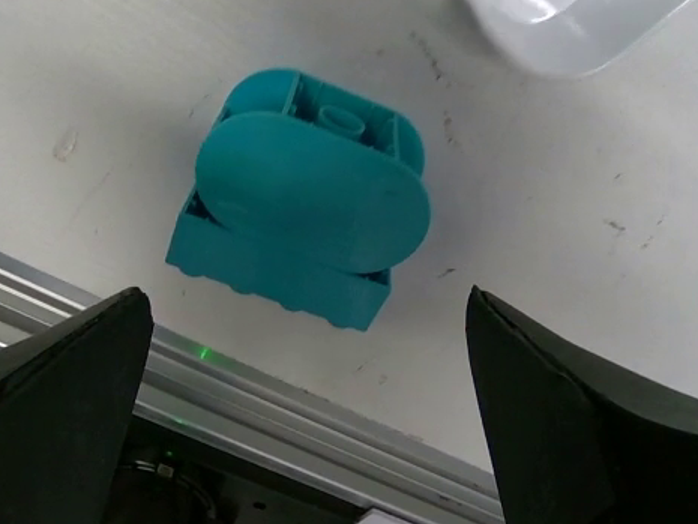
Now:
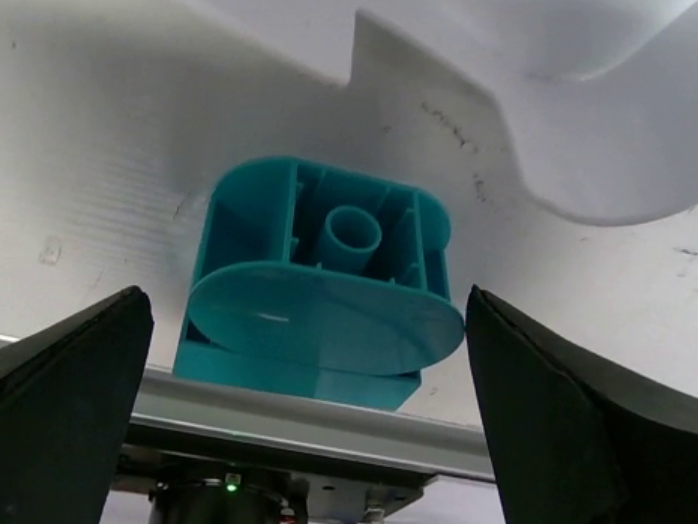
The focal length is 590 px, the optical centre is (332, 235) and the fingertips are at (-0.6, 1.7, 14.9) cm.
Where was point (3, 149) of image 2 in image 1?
[62, 24]
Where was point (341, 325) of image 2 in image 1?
[322, 197]
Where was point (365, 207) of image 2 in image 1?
[353, 113]
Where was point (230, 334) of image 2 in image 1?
[226, 206]
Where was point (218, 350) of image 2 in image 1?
[212, 226]
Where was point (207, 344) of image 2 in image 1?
[204, 219]
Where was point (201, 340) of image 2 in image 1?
[200, 213]
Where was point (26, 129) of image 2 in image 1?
[88, 7]
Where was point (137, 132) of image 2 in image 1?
[179, 25]
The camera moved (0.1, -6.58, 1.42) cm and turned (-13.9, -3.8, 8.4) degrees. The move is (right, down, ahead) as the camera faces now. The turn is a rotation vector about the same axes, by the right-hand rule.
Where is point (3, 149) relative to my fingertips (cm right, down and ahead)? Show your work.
Match in image 1: (62, 24)
Lens distortion: small
With the camera's turn undone = (62, 24) rotated by (13.9, 3.8, -8.4) degrees = (39, -101)
Disparity in y = -101 - 149 = -250 px
Pixels from centre = -101 - 235 = -336 px
Depth = (focal length * move down - pixels from centre * move ahead) / disparity = (590 * (-6.58) - (-336) * 1.42) / (-250) = (-3882.2 - (-477.12)) / (-250) = -3405.08 / (-250) = 13.6 cm
Right of the camera = (x - centre x) * depth / focal length = (3 - 332) * 13.6 / 590 = -7.6 cm
Down from the camera = (y - centre y) * depth / focal length = (149 - 235) * 13.6 / 590 = -2.0 cm
From the fingertips = (right, down, depth) - fingertips = (-7.6, -2.0, 13.6) - (-0.6, 1.7, 14.9) = (-7.0, -3.7, -1.3) cm
Between the fingers? no
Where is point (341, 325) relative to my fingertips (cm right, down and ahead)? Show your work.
Match in image 1: (322, 197)
Lens distortion: small
With the camera's turn undone = (322, 197) rotated by (13.9, 3.8, -8.4) degrees = (345, 47)
Disparity in y = 47 - 325 = -278 px
Pixels from centre = 47 - 235 = -188 px
Depth = (focal length * move down - pixels from centre * move ahead) / disparity = (590 * (-6.58) - (-188) * 1.42) / (-278) = (-3882.2 - (-266.96)) / (-278) = -3615.24 / (-278) = 13.0 cm
Right of the camera = (x - centre x) * depth / focal length = (341 - 332) * 13.0 / 590 = 0.2 cm
Down from the camera = (y - centre y) * depth / focal length = (325 - 235) * 13.0 / 590 = 2.0 cm
From the fingertips = (right, down, depth) - fingertips = (0.2, 2.0, 13.0) - (-0.6, 1.7, 14.9) = (0.8, 0.3, -1.9) cm
Between the fingers? maybe
